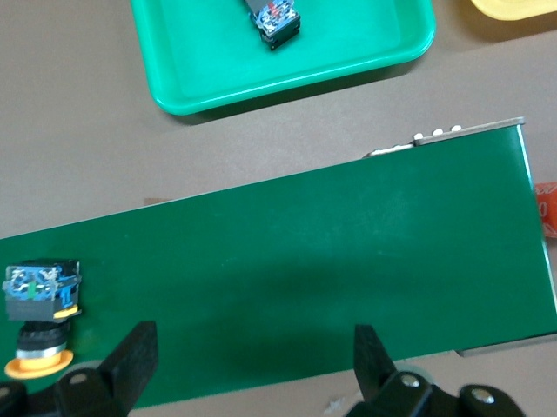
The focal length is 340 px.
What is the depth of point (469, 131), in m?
0.238
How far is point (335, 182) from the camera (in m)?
0.242
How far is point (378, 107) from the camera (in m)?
0.310
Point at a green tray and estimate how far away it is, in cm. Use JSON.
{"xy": [207, 60], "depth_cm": 31.8}
